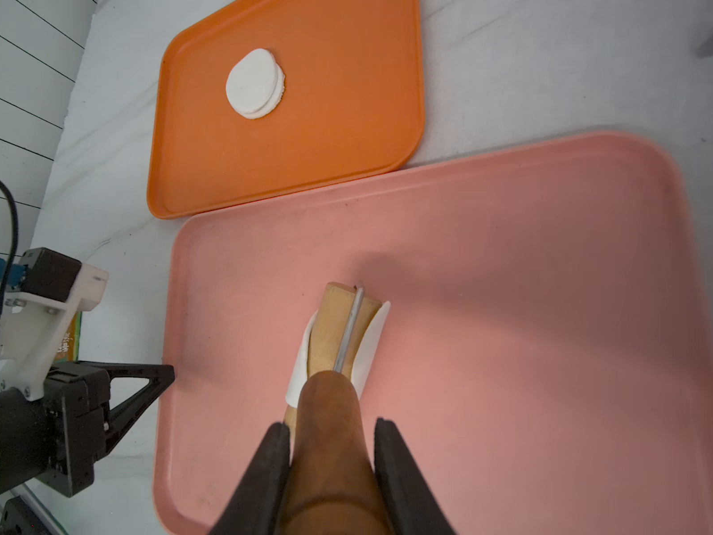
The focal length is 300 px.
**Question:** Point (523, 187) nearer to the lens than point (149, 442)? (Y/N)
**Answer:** Y

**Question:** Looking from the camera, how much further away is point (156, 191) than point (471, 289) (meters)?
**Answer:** 0.127 metres

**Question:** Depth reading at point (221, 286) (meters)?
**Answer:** 0.280 metres

